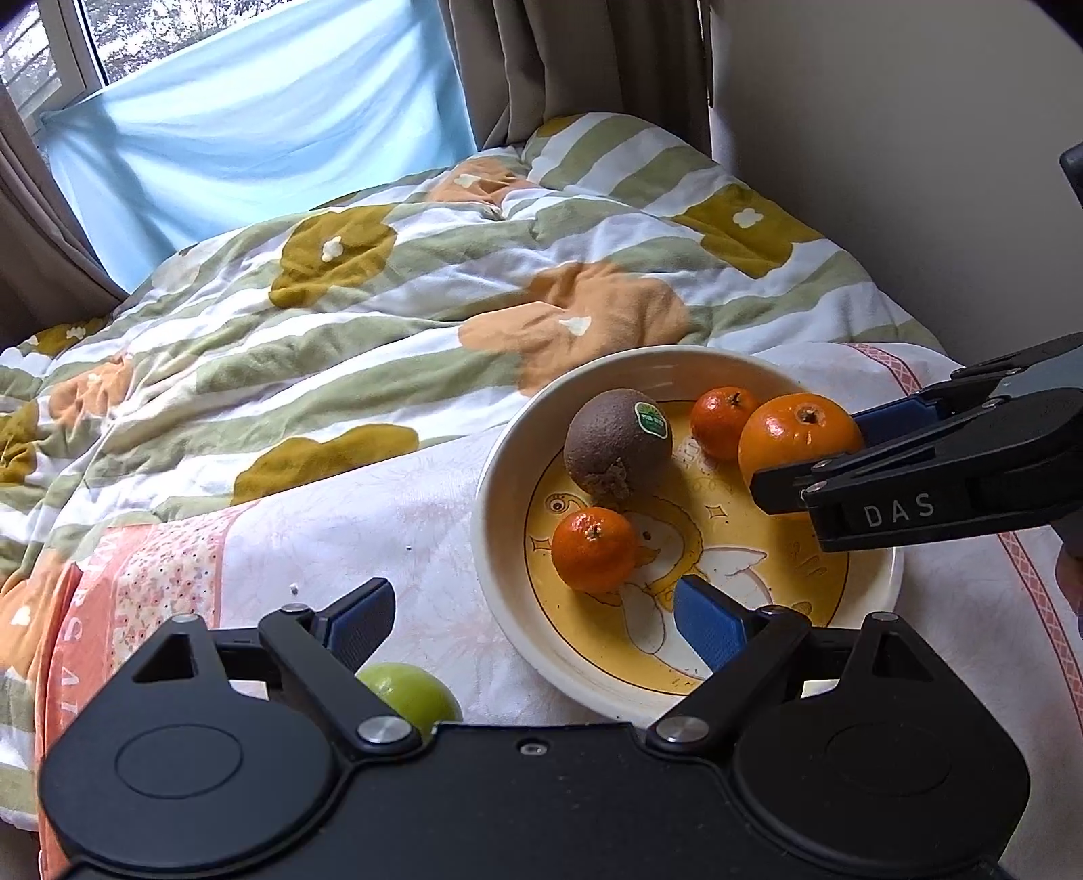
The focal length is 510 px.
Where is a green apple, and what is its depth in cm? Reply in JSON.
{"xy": [407, 688], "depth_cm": 16.9}
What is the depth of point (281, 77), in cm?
86.0
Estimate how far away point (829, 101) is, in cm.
63.7
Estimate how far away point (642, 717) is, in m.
0.159
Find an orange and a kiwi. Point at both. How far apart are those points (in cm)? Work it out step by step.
Orange: at (595, 542), depth ≈ 20.6 cm
Kiwi: at (618, 447), depth ≈ 21.8 cm
Offset across the image ≈ 4.1 cm
Depth offset = 21.8 − 20.6 = 1.2 cm
Straight-line distance = √(offset across the image² + depth offset²) = √(4.1² + 1.2²) = 4.3 cm
